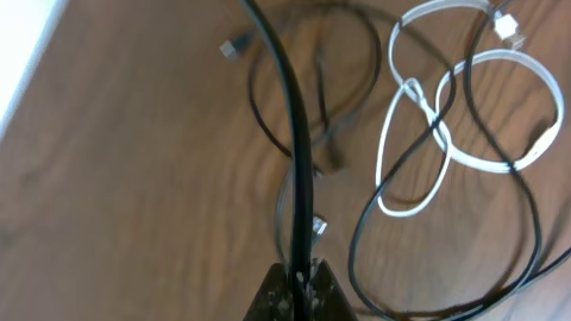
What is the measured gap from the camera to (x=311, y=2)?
1.277ft

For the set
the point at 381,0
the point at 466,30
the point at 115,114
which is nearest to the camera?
the point at 466,30

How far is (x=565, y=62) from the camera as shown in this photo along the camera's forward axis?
0.32m

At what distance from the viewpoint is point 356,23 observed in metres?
0.37

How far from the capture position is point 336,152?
0.36 m

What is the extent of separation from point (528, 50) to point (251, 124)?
0.844 ft

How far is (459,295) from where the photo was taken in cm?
31.6

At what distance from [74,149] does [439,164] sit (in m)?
0.40

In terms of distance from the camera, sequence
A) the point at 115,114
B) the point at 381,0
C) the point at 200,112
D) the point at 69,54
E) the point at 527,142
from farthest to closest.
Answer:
1. the point at 69,54
2. the point at 115,114
3. the point at 200,112
4. the point at 381,0
5. the point at 527,142

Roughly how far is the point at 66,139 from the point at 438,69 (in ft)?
1.35

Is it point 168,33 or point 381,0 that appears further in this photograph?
point 168,33

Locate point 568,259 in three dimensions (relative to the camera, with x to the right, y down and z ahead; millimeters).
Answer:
(222, 78, 298)

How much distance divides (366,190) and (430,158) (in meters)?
0.06

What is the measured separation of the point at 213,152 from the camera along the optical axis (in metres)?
0.40

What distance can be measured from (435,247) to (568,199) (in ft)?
0.36

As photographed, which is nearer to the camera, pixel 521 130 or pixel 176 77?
pixel 521 130

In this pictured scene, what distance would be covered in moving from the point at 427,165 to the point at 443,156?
0.01 meters

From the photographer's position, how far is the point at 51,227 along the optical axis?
440 mm

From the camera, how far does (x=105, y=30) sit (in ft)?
1.50

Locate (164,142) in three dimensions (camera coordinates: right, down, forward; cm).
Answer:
(-12.9, -2.0, 41.4)

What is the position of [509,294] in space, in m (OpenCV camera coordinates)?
(0.178, 0.106, 0.303)

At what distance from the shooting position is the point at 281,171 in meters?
0.37

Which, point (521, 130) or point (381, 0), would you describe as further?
point (381, 0)
